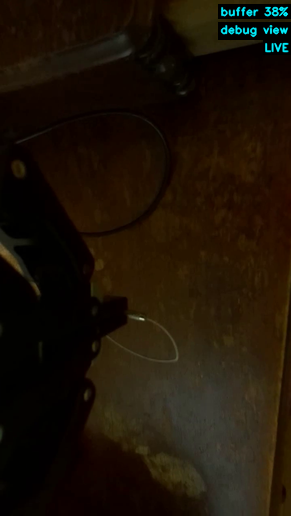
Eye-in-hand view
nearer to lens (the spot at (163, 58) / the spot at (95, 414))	spot at (163, 58)
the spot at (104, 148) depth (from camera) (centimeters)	32.0
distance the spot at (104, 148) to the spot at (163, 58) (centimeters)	13.1
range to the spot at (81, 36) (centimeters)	17.2
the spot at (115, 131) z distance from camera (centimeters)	31.1
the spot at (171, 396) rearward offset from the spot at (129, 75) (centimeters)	13.9
